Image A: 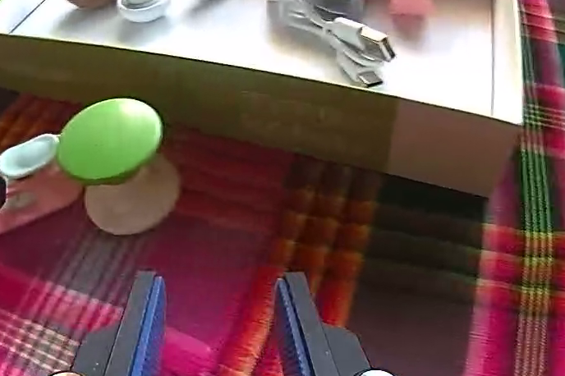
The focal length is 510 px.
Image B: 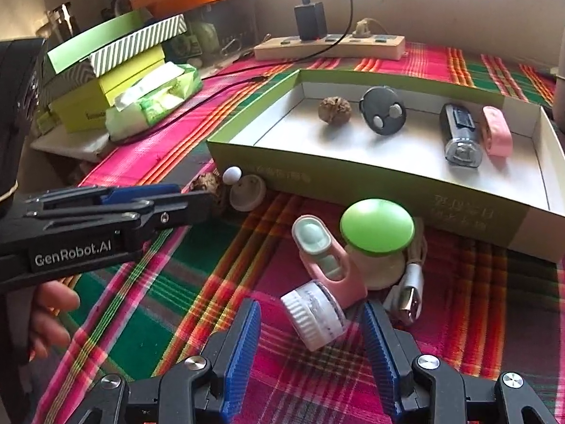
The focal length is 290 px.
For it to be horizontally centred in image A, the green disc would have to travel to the right.
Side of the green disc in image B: right.
